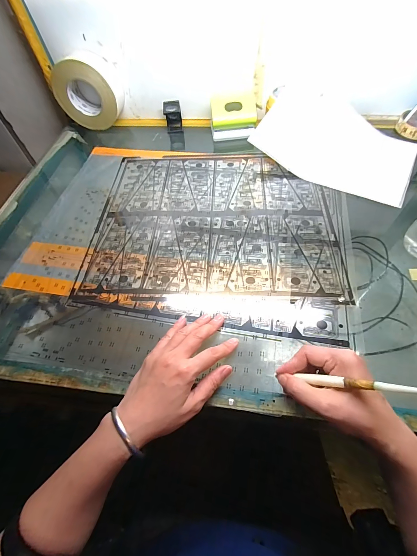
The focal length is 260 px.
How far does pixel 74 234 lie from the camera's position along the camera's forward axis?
1.501 ft

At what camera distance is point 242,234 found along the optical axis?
43.5 centimetres

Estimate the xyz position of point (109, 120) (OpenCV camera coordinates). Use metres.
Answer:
(-0.246, -0.391, 0.639)

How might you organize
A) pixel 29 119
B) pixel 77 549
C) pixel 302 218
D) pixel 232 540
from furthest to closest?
pixel 29 119
pixel 302 218
pixel 232 540
pixel 77 549

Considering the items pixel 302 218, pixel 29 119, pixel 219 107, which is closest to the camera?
pixel 302 218

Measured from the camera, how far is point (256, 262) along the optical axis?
401mm

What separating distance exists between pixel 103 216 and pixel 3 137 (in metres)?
0.844

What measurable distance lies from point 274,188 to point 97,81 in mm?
456

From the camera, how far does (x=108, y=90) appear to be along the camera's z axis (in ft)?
1.895

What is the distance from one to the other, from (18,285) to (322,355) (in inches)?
17.57

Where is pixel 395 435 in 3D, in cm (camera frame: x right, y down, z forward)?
(16.6, 14.0, 22.8)

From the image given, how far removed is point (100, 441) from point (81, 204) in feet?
1.347

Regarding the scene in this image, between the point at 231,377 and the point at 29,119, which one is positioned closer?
the point at 231,377

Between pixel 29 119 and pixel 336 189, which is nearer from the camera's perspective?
pixel 336 189

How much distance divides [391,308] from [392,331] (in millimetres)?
54

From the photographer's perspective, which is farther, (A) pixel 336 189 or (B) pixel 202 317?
(A) pixel 336 189

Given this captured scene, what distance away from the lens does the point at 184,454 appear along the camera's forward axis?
1.594 feet

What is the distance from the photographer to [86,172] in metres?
0.556

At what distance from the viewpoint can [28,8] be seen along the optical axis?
1.691ft

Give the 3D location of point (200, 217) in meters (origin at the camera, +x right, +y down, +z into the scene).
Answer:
(-0.015, -0.110, 0.463)

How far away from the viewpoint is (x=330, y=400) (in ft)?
0.795

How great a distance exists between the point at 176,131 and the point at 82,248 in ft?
1.340

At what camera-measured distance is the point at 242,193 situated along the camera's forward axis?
0.491 meters
